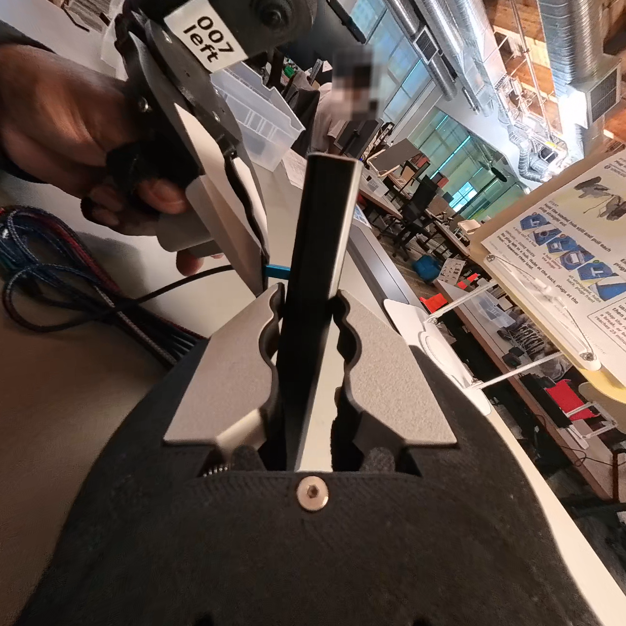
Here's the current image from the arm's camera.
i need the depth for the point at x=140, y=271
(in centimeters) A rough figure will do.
Maybe 21 centimeters.
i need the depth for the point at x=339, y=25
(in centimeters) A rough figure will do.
Maybe 447 centimeters.
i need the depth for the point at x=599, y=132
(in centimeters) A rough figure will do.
Maybe 359 centimeters.
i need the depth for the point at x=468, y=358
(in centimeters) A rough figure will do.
Maybe 159 centimeters.
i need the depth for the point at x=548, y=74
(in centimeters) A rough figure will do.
Maybe 413 centimeters.
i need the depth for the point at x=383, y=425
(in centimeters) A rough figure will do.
Maybe 7 centimeters.
